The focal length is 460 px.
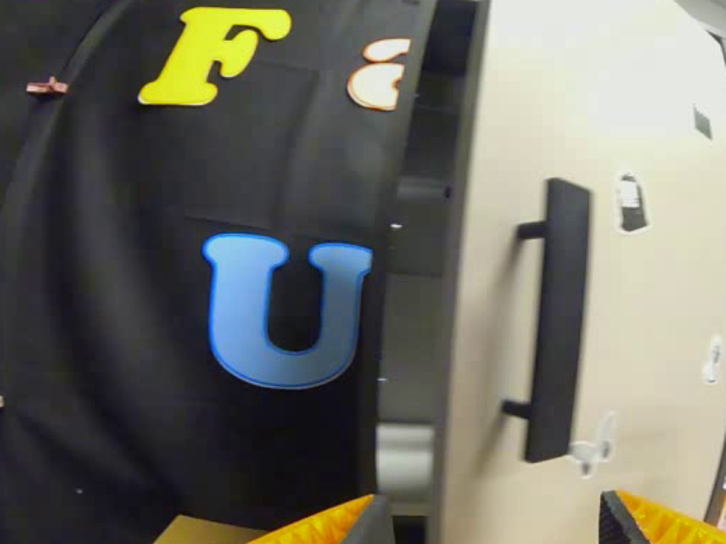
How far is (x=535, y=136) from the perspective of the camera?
222 mm

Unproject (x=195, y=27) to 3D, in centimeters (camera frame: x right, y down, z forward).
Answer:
(-44.8, -63.8, 86.7)

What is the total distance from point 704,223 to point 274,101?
2.700 feet

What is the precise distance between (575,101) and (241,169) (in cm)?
71.1

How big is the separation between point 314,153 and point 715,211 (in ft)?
2.346

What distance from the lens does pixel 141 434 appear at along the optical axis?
76.8 centimetres

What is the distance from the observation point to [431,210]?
66.3 centimetres

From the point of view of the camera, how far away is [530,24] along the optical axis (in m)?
0.226

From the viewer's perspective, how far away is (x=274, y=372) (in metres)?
0.789

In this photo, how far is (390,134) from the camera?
0.367 metres

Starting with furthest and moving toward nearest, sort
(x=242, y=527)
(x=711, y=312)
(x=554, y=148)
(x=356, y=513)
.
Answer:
(x=242, y=527) > (x=711, y=312) > (x=554, y=148) > (x=356, y=513)

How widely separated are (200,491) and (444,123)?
88.9 cm

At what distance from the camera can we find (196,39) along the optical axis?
2.830 ft

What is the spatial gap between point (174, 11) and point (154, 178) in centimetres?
51.8

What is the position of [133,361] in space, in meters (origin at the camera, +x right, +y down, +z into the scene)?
(-0.461, 0.184, 0.782)

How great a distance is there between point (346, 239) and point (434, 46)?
0.418 meters

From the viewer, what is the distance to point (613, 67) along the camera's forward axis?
25.5 centimetres

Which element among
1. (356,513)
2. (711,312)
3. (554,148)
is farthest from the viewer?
(711,312)

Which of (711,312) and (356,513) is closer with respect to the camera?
(356,513)

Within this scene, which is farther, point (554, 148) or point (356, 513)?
point (554, 148)

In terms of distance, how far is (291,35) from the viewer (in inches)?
35.13

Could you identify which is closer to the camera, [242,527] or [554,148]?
[554,148]

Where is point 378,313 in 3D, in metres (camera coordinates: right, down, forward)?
(0.012, 0.038, 0.354)
